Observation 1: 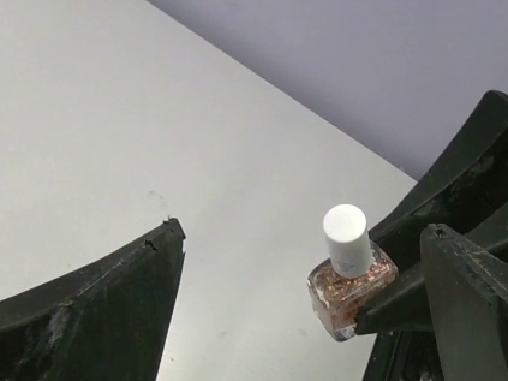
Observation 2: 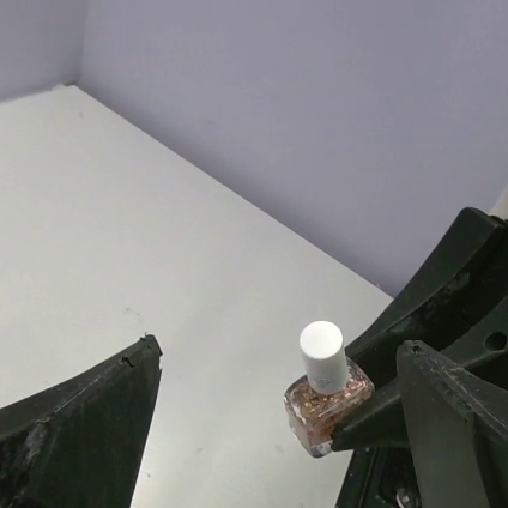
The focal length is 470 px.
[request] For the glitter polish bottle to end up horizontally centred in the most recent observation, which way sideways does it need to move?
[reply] left
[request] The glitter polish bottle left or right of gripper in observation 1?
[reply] right
